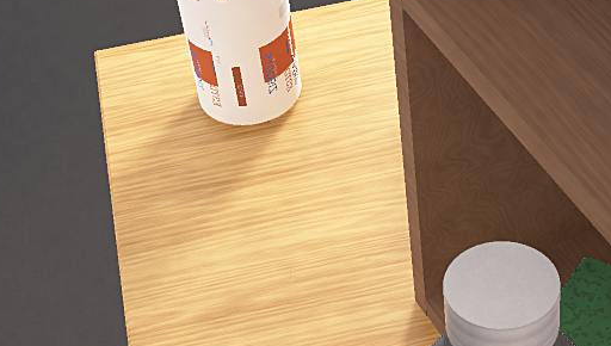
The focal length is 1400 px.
Operator: Give me the depth of the can at (236, 17).
Robot: 82.0 cm
Operator: Is distance camera to the spot at pixel (205, 104) smaller than 120 cm?
Robot: yep
Operator: Does the gap between the lens and the spot at pixel (232, 117) exceed 200 cm?
Robot: nope
Operator: Depth of the spot at pixel (445, 116) from the viewer?
Robot: 66.5 cm
